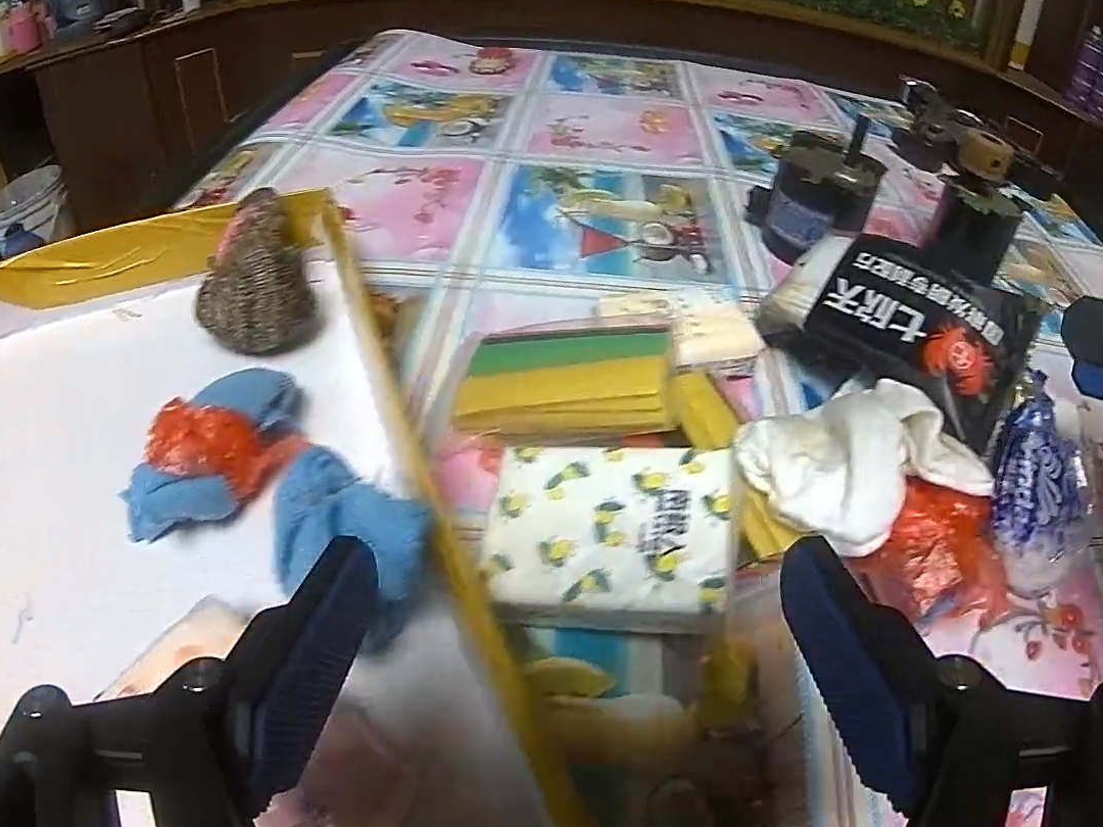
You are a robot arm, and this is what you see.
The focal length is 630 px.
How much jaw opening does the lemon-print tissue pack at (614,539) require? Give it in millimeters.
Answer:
It measures about 70 mm.
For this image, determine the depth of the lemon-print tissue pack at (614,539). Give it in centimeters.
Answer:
16.9 cm, roughly.
